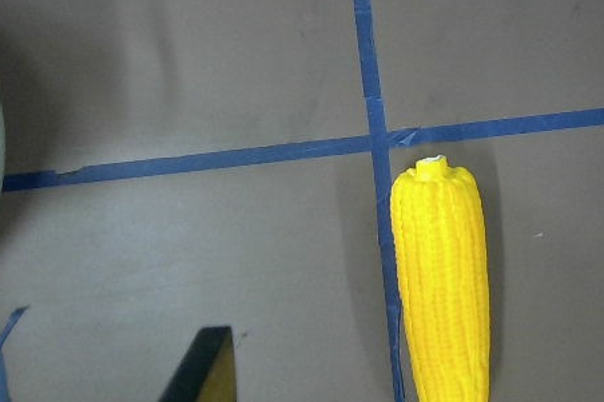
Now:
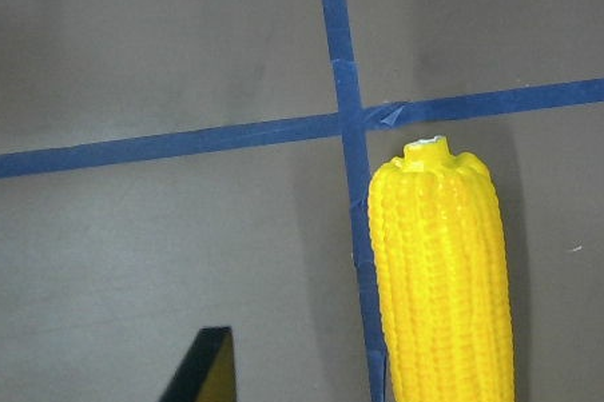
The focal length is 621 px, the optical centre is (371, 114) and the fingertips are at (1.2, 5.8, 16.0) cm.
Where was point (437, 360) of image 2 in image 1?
[436, 310]
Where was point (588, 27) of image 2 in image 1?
[550, 76]
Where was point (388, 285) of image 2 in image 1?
[403, 258]
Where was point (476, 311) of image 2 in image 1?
[463, 277]
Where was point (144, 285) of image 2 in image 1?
[229, 255]
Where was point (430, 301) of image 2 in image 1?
[432, 269]
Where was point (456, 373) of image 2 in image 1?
[449, 319]
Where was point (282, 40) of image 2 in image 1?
[330, 83]
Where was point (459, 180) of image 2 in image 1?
[453, 188]
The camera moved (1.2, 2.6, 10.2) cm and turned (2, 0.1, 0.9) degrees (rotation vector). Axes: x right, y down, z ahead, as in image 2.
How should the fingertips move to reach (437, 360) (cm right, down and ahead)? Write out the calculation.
Match in image 1: (436, 310)
Lens distortion: small
Without the rotation = (436, 310) rotated by (-2, -0.1, -0.9) degrees = (439, 333)
Parallax in y = 333 - 360 = -27 px
Pixels from centre = 333 - 114 = 219 px
Depth = (focal length * move down - pixels from centre * move ahead) / parallax = (621 * 2.6 - 219 * 10.2) / (-27) = (1614.6 - 2233.8) / (-27) = -619.2 / (-27) = 22.9 cm
Right of the camera = (x - centre x) * depth / focal length = (437 - 371) * 22.9 / 621 = 2.4 cm
Down from the camera = (y - centre y) * depth / focal length = (360 - 114) * 22.9 / 621 = 9.1 cm
From the fingertips = (right, down, depth) - fingertips = (2.4, 9.1, 22.9) - (1.2, 5.8, 16.0) = (1.2, 3.3, 6.9) cm
If I closed now, would that point be between the fingertips? no
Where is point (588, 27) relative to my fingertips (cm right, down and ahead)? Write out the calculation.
Match in image 1: (550, 76)
Lens distortion: small
Without the rotation = (550, 76) rotated by (-2, -0.1, -0.9) degrees = (548, 95)
Parallax in y = 95 - 27 = 68 px
Pixels from centre = 95 - 114 = -19 px
Depth = (focal length * move down - pixels from centre * move ahead) / parallax = (621 * 2.6 - (-19) * 10.2) / 68 = (1614.6 - (-193.8)) / 68 = 1808.4 / 68 = 26.6 cm
Right of the camera = (x - centre x) * depth / focal length = (588 - 371) * 26.6 / 621 = 9.3 cm
Down from the camera = (y - centre y) * depth / focal length = (27 - 114) * 26.6 / 621 = -3.7 cm
From the fingertips = (right, down, depth) - fingertips = (9.3, -3.7, 26.6) - (1.2, 5.8, 16.0) = (8.1, -9.5, 10.6) cm
If I closed now, would that point be between the fingertips? no
